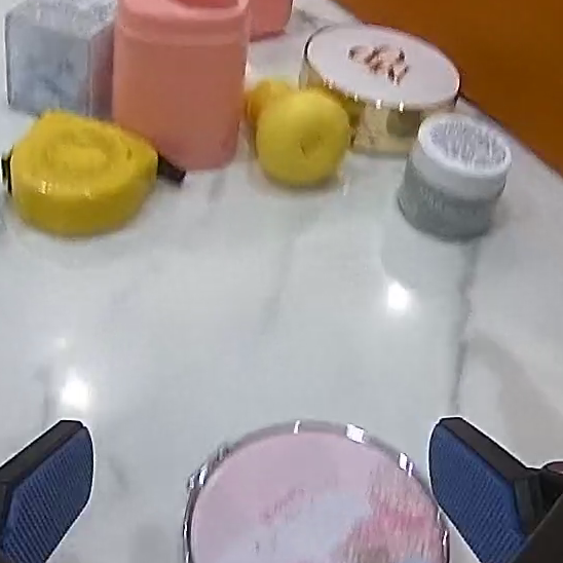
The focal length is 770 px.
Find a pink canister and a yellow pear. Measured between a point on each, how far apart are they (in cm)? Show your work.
Pink canister: at (181, 70), depth ≈ 26.9 cm
Yellow pear: at (304, 137), depth ≈ 28.1 cm
Offset across the image ≈ 5.0 cm
Depth offset = 28.1 − 26.9 = 1.2 cm
Distance = √(offset across the image² + depth offset²) = √(5.0² + 1.2²) = 5.1 cm
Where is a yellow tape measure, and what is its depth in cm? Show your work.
Position in the image: (80, 173)
Edge pixels: (8, 162), (148, 195)
Size in the image = √((148 − 8)² + (195 − 162)²) = 144 px
True size ≈ 5.1 cm
Distance from the camera = focal length × true size ÷ size in the image = 770 × 5.1 ÷ 144 = 27.3 cm
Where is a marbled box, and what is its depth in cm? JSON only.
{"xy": [58, 49], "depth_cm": 28.6}
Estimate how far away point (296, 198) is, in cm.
29.0
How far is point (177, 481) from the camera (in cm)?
19.9
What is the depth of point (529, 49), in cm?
30.7
